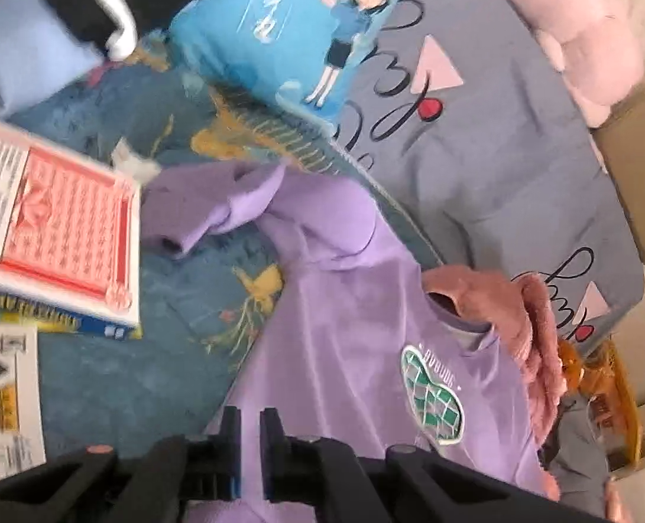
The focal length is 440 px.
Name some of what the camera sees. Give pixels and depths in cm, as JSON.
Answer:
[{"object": "red-and-white card box", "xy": [28, 232], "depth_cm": 21.0}, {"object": "purple sweatshirt", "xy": [341, 337], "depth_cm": 40.9}, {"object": "pink fluffy garment", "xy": [530, 331], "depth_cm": 64.6}, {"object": "blue patterned bedspread", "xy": [123, 385], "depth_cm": 23.6}, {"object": "blue cartoon pillow", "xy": [300, 24], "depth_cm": 53.8}]

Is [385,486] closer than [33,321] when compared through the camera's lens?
Yes

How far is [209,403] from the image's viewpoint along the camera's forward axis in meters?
0.274

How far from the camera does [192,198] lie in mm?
327

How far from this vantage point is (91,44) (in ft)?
0.931

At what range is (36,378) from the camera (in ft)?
0.613

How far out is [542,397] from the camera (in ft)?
2.134

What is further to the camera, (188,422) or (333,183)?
(333,183)

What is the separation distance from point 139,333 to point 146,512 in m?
0.225

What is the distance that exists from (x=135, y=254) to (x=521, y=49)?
79.8 cm

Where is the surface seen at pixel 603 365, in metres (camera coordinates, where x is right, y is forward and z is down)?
(0.674, 0.858, 0.215)

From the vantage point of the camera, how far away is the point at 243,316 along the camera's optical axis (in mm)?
343

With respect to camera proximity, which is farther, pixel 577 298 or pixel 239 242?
pixel 577 298

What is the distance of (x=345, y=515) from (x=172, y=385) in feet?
0.735

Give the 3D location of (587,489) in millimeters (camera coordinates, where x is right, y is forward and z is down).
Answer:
(548, 663, 418)

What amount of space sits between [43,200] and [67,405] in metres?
0.128

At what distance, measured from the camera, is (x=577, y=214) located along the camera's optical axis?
0.803 metres

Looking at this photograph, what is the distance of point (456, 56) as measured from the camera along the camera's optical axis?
735mm
